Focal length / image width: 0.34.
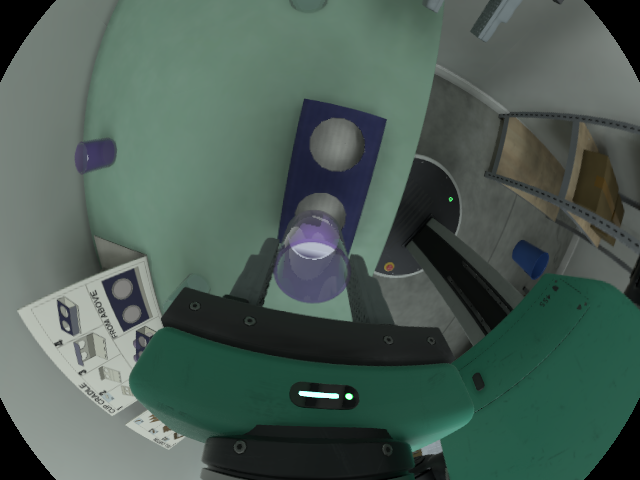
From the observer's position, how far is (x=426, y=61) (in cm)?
19.4

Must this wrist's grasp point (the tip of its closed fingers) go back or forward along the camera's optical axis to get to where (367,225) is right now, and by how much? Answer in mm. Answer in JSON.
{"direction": "forward", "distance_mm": 132}

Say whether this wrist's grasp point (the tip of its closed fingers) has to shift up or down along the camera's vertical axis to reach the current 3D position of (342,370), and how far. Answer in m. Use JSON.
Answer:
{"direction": "down", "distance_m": 0.026}

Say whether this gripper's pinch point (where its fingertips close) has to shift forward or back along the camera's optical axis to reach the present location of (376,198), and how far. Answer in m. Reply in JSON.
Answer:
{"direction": "forward", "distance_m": 0.116}

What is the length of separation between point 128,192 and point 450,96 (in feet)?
4.51

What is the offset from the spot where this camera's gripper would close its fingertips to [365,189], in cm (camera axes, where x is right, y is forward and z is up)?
(5.5, 6.5, 6.9)

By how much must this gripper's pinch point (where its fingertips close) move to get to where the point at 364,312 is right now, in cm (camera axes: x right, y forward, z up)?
(2.9, -5.6, -2.5)

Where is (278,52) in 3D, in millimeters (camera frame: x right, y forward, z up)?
(-52, 195, 236)

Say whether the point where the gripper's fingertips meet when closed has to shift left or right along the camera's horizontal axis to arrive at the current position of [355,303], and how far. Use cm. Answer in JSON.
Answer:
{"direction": "right", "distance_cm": 2.7}

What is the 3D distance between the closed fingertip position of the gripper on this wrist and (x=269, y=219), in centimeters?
14.9

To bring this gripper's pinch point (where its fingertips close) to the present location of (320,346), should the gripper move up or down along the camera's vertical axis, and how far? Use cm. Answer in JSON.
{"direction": "down", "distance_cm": 2.1}

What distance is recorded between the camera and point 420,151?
0.98 m

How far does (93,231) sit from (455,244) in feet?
3.41

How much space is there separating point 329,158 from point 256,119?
0.11m

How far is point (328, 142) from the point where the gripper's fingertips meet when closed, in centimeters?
15.7

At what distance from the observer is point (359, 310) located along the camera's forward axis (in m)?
0.12

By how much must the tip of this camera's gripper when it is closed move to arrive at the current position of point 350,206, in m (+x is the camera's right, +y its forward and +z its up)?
(0.039, 0.073, 0.051)

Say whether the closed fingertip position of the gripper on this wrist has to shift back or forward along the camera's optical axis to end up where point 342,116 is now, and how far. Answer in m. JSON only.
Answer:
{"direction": "forward", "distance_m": 0.032}

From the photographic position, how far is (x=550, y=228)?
115.4 cm

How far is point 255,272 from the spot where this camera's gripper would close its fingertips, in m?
0.06
